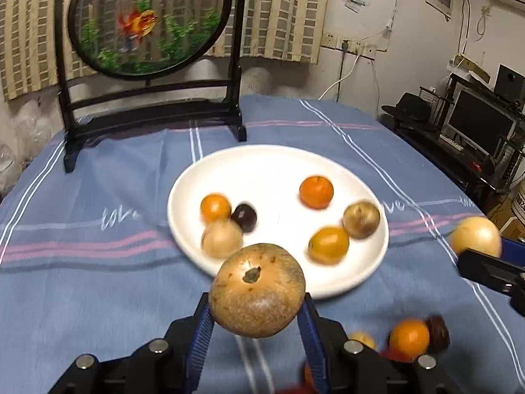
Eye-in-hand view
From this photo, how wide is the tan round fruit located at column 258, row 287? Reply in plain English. I'd say 3.9 cm.
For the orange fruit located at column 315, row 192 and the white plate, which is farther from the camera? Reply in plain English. The white plate, I'd say.
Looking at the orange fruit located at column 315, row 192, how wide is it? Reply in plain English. 4.2 cm or so.
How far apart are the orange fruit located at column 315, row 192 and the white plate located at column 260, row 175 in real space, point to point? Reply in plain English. About 8.9 cm, straight-line.
